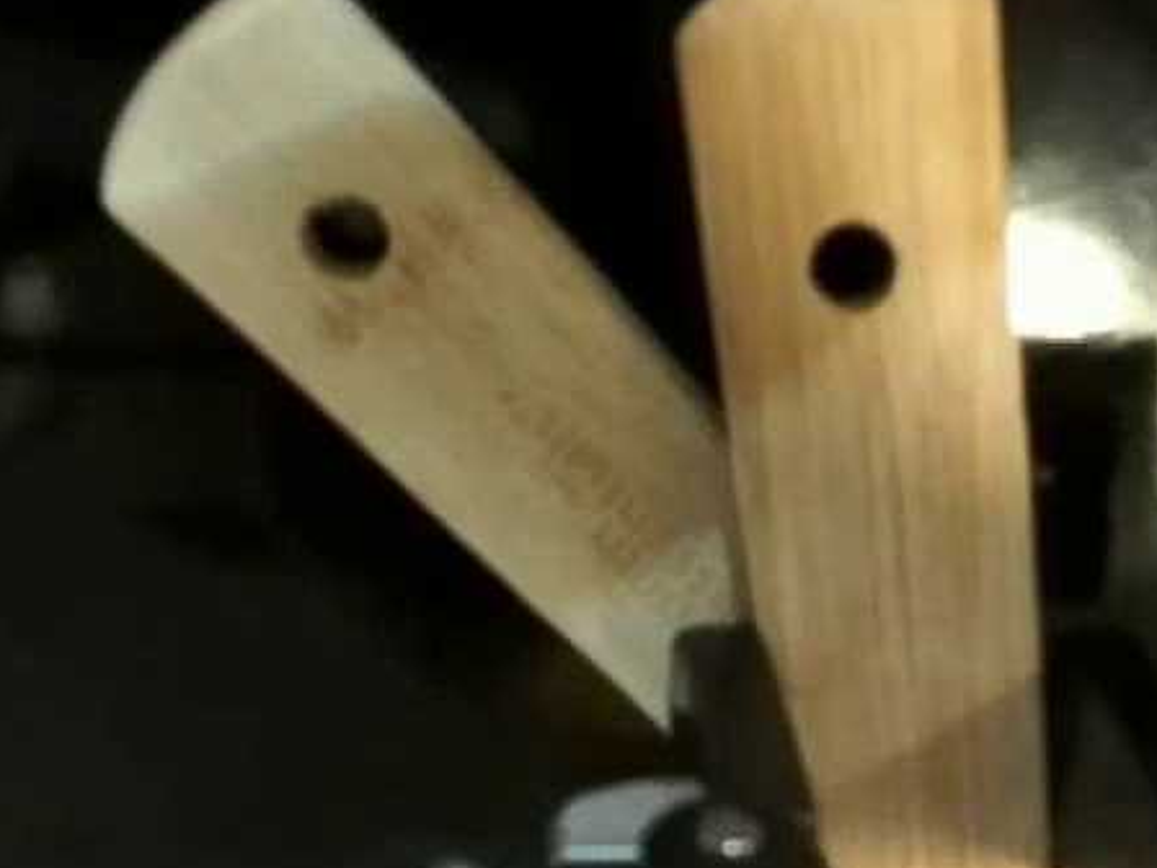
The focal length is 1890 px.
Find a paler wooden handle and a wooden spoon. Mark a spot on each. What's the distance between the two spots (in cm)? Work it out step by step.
Paler wooden handle: at (442, 344), depth ≈ 16.1 cm
Wooden spoon: at (863, 112), depth ≈ 14.8 cm
Gap in the image plane ≈ 3.8 cm
Depth gap = 16.1 - 14.8 = 1.3 cm
Straight-line distance = √(gap in the image plane² + depth gap²) = √(3.8² + 1.3²) = 4.0 cm
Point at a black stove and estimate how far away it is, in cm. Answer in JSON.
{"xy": [158, 680], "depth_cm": 18.5}
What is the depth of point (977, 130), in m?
0.15
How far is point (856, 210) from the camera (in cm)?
15.1
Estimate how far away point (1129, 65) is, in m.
0.17
